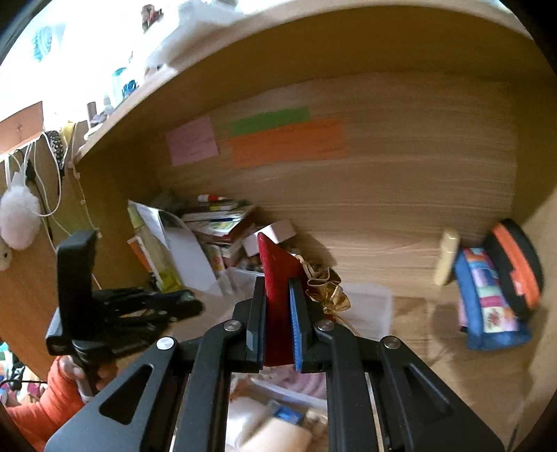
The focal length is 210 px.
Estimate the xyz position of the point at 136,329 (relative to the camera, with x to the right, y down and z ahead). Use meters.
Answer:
(-0.121, 0.086, 0.146)

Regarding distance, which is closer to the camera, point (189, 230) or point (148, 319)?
point (148, 319)

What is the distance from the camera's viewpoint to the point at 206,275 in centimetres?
39.5

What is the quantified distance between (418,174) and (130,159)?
604 millimetres

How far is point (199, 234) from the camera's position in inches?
14.11

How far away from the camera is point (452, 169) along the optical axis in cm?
23.5

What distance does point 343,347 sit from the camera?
6.7cm

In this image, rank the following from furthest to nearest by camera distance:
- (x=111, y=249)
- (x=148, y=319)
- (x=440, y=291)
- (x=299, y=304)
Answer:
(x=111, y=249)
(x=440, y=291)
(x=148, y=319)
(x=299, y=304)

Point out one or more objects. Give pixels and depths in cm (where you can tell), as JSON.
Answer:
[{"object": "gold ribbon bow", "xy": [329, 293], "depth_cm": 13.8}, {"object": "blue pencil case", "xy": [487, 295]}, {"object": "red pouch", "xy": [277, 274], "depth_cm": 11.9}, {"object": "black-orange case", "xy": [515, 264]}, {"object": "cream tube", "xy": [447, 255], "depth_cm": 25.3}]

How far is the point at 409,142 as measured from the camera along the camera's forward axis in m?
0.251

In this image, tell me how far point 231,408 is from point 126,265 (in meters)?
0.421

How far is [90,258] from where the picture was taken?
0.171 meters

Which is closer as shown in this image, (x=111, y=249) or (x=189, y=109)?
(x=189, y=109)

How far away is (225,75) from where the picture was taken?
0.164 m

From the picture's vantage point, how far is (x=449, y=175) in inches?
9.52

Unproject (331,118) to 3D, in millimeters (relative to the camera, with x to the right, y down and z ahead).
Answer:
(86, -170, 285)

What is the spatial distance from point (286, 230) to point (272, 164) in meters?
0.121

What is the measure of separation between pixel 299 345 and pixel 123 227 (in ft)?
1.658
